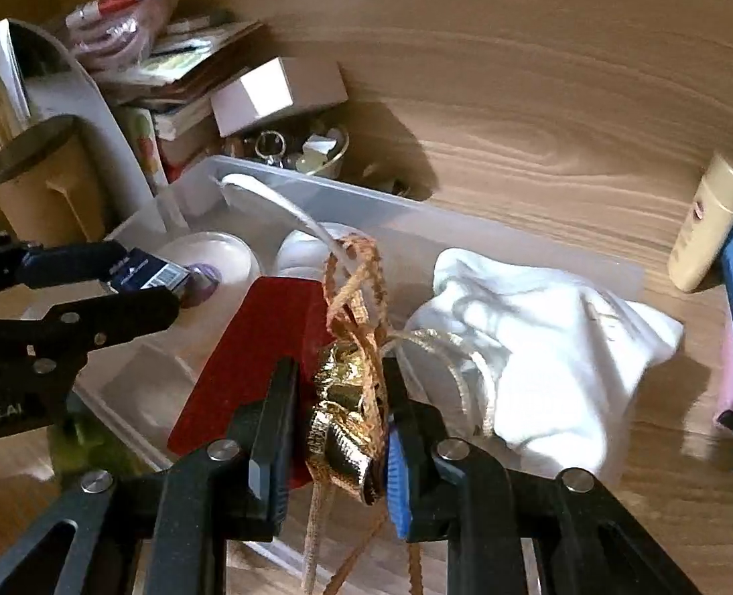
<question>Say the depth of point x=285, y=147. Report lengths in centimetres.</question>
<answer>26.2</answer>
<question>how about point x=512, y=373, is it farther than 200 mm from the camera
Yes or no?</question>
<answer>No.</answer>
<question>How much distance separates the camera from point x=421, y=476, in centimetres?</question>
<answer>7.5</answer>
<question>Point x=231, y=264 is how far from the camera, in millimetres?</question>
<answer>182</answer>
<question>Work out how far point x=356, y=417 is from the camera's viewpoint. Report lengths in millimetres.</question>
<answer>96</answer>
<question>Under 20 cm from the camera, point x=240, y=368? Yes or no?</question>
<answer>Yes.</answer>
